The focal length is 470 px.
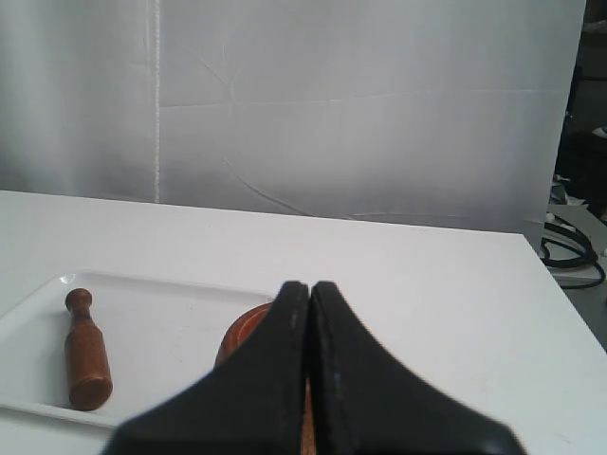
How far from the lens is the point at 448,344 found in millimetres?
473

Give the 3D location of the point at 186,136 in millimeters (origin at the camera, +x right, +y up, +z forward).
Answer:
(-204, 125, 819)

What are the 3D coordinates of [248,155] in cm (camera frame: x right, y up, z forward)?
(-9.5, 9.1, 82.1)

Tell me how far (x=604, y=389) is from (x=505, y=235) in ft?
1.07

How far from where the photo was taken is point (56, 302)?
510 millimetres

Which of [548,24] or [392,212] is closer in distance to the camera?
[548,24]

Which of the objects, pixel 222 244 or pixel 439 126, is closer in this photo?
pixel 222 244

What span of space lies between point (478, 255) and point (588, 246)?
506 millimetres

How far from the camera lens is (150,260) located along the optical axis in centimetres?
60.8

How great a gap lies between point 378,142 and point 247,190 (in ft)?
0.82

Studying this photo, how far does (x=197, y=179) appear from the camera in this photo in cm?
84.7

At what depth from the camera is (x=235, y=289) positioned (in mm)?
547

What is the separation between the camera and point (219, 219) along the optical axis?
2.435 feet

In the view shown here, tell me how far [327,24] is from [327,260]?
36.6cm

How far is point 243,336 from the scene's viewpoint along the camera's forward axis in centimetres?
28.7

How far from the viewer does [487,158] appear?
757 mm

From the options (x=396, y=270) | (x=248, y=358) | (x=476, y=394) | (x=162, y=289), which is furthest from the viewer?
(x=396, y=270)

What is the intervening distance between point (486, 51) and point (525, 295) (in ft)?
1.19

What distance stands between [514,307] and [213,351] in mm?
340

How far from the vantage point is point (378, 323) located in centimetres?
50.0

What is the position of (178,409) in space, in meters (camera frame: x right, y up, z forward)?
(-0.017, -0.027, 0.064)

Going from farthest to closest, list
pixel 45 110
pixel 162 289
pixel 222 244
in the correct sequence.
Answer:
pixel 45 110 → pixel 222 244 → pixel 162 289

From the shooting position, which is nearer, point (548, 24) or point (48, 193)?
point (548, 24)
